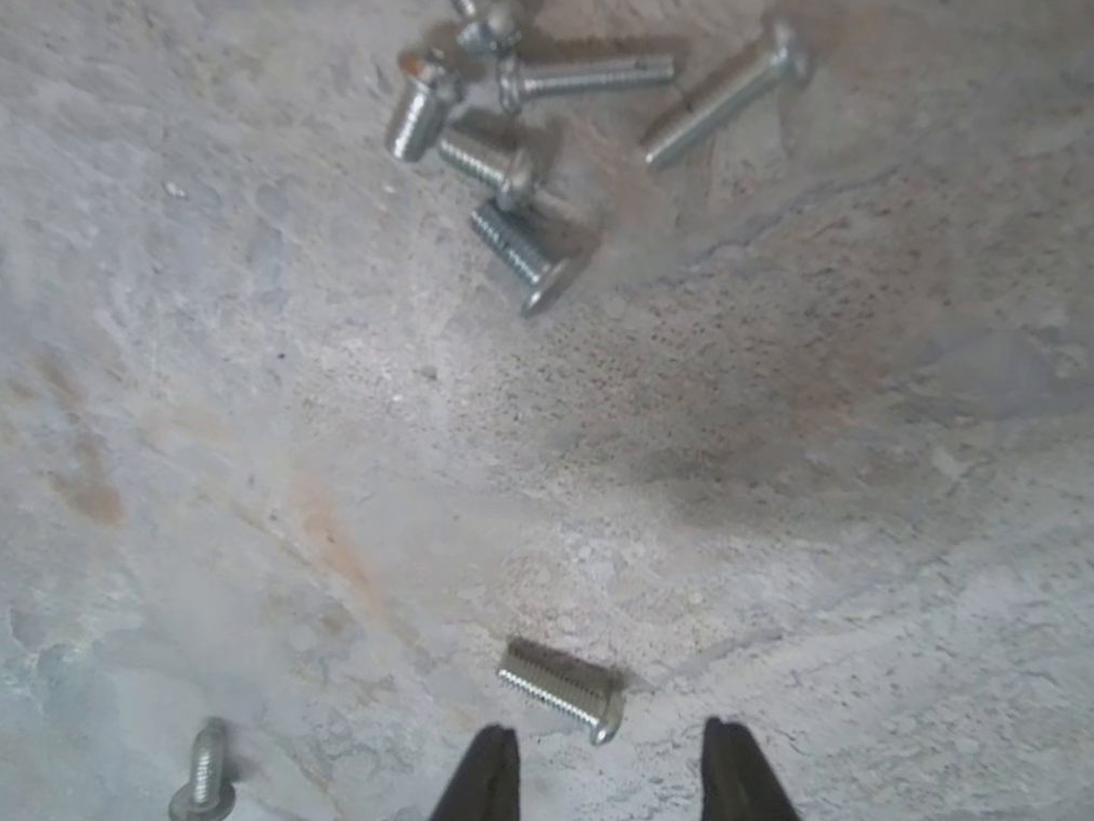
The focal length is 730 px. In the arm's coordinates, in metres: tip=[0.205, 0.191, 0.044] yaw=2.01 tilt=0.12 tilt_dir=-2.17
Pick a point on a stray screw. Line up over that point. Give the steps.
Stray screw: at (203, 801)
Spot straight below the gripper: (628, 573)
Gap right in the image ≈ -0.084 m
Gap up in the image ≈ -0.052 m
Image right, in the arm's axes = (cos(yaw), sin(yaw)) = (cos(2.01), sin(2.01)) = (-0.425, 0.905)
Image up, in the arm's axes = (-sin(yaw), cos(yaw)) = (-0.905, -0.425)
Move = gap right × image right + gap up × image up = -0.084 × (-0.425, 0.905) + (-0.052) × (-0.905, -0.425) = (0.083, -0.054) m
Goal = tip + move = (0.205, 0.191) + (0.083, -0.054) = (0.288, 0.137) m
Distance to move = √(0.083² + (-0.054)²) = 0.099 m
Lined up already (within 0.02 m)? 0.099 ≥ 0.02, so no
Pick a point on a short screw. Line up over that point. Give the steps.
Short screw: at (587, 697)
Spot straight below the gripper: (628, 573)
Gap right in the image ≈ -0.007 m
Gap up in the image ≈ -0.022 m
Image right, in the arm's axes = (cos(yaw), sin(yaw)) = (cos(2.01), sin(2.01)) = (-0.425, 0.905)
Image up, in the arm's axes = (-sin(yaw), cos(yaw)) = (-0.905, -0.425)
Move = gap right × image right + gap up × image up = -0.007 × (-0.425, 0.905) + (-0.022) × (-0.905, -0.425) = (0.023, 0.003) m
Goal = tip + move = (0.205, 0.191) + (0.023, 0.003) = (0.228, 0.194) m
Distance to move = √(0.023² + 0.003²) = 0.023 m
Lined up already (within 0.02 m)? 0.023 ≥ 0.02, so no
